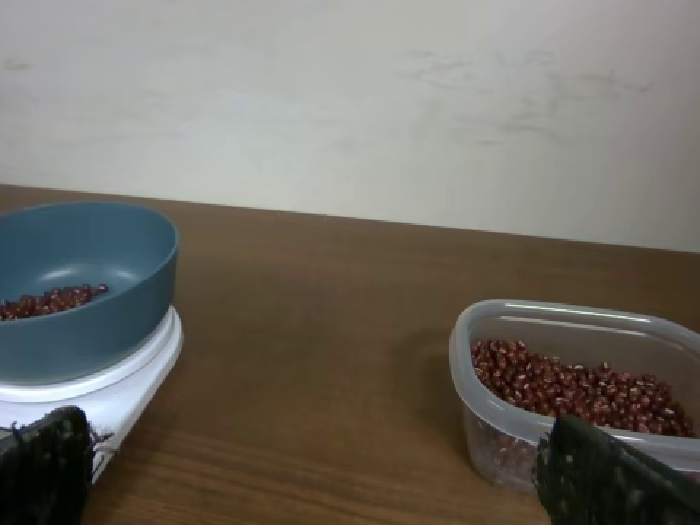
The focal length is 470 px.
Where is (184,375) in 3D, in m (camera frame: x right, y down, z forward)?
(-0.127, 0.087, 0.356)

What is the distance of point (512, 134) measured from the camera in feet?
1.85

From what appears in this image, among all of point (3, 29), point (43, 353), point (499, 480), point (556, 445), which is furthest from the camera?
point (3, 29)

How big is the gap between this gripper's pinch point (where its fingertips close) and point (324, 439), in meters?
0.23

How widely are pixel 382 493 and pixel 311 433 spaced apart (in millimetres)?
62

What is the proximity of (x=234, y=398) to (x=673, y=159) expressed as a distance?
0.54m

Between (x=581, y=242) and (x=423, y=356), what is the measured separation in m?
0.33

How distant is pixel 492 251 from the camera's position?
1.885 feet

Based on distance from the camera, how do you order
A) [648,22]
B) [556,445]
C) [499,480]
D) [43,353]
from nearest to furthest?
[556,445], [43,353], [499,480], [648,22]

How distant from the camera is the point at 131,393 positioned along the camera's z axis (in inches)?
12.12

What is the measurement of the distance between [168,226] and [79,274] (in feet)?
0.34

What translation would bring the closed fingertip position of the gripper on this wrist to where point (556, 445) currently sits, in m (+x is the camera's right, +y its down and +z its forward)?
(0.046, 0.001, 0.000)

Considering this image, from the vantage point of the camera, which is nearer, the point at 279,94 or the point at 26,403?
the point at 26,403

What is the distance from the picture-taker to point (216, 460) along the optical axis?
0.29 meters

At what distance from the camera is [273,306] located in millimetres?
446

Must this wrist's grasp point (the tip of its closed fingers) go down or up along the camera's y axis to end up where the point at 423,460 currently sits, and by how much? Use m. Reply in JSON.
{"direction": "down", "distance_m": 0.091}

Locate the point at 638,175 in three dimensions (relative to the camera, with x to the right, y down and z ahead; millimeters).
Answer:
(335, -101, 568)

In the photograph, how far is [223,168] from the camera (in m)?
0.63

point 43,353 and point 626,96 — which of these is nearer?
point 43,353

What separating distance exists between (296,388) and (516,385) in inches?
6.04

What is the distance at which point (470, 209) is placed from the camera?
615mm

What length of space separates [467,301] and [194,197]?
403 mm

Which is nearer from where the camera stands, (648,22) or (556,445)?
(556,445)

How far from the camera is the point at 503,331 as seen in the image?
33.2 centimetres

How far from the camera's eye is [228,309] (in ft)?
1.43

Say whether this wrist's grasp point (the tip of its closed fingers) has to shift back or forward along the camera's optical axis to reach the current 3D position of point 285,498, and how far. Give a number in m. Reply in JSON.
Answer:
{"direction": "forward", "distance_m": 0.179}

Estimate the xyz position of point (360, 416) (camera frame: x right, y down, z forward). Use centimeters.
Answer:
(0.7, 10.8, 33.3)
